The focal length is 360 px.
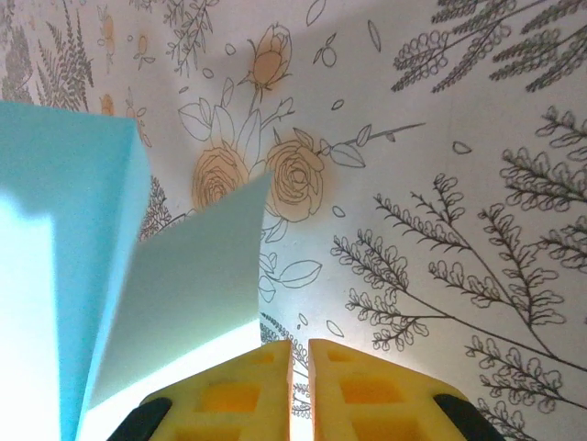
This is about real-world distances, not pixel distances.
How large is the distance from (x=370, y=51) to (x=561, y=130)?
0.155 feet

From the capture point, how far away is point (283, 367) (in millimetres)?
75

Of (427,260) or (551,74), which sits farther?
(427,260)

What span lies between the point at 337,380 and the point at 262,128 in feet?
0.274

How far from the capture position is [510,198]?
0.074 m

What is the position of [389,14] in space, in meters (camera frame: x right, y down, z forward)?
(0.023, -0.050, 0.086)

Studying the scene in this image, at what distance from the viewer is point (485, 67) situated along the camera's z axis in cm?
7.3

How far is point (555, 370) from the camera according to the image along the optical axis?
0.072 meters

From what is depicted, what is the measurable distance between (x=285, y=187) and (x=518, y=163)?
0.219 ft

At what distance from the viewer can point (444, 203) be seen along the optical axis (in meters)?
0.083

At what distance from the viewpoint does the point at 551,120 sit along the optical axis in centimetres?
6.7

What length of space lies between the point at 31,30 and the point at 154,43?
21.6cm

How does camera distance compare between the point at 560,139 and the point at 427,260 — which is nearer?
the point at 560,139

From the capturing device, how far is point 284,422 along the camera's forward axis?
0.063m

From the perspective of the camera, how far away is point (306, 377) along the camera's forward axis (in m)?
0.124

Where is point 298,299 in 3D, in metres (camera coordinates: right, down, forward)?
(0.001, 0.027, 0.121)

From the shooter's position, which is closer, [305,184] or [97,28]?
[305,184]
